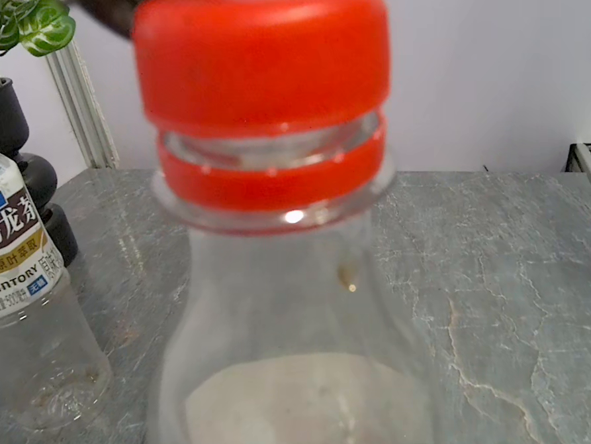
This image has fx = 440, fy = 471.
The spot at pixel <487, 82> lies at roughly 55 cm from the camera.
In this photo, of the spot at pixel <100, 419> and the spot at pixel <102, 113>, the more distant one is the spot at pixel <102, 113>.
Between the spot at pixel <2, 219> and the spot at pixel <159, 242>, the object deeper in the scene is the spot at pixel <159, 242>.
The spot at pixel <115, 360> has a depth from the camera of 35 cm.
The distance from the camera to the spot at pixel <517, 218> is 44 cm.
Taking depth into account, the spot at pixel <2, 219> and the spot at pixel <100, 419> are 15 cm apart.
